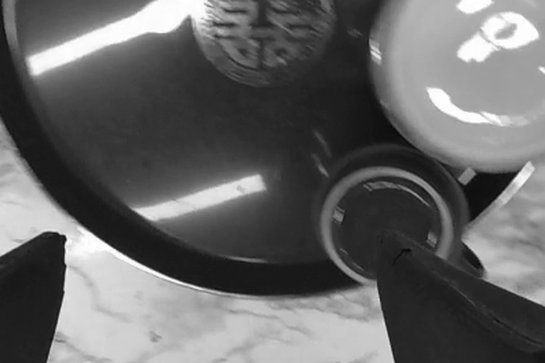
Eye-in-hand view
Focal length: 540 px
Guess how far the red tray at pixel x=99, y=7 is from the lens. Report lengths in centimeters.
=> I'd say 28.7 cm.
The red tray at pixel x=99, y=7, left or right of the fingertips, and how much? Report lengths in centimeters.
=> Estimate: 6.7 cm to the left.
